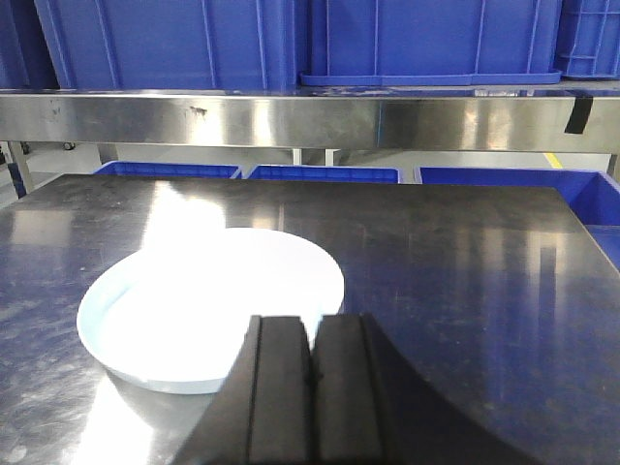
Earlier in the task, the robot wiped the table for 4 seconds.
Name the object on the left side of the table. a white oval dish
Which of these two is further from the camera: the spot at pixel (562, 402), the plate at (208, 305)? The plate at (208, 305)
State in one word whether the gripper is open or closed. Closed
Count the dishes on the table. There is one dish on the table.
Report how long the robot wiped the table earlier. 4 seconds
